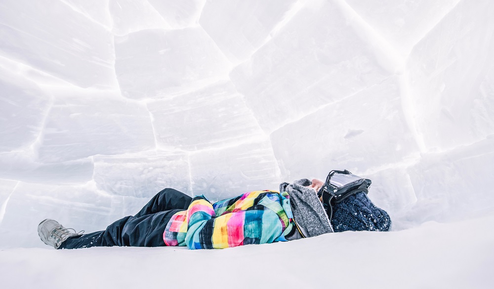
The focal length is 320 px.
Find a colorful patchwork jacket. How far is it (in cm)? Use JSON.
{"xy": [232, 222], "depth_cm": 138.3}
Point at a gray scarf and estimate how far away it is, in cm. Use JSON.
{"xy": [307, 208], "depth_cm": 142.2}
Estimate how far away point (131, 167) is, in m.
2.141
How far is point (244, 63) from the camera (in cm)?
179.4
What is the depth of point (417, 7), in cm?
138.5
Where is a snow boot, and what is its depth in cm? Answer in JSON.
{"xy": [55, 232], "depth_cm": 179.8}
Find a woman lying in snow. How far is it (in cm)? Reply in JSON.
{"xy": [238, 217], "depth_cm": 139.6}
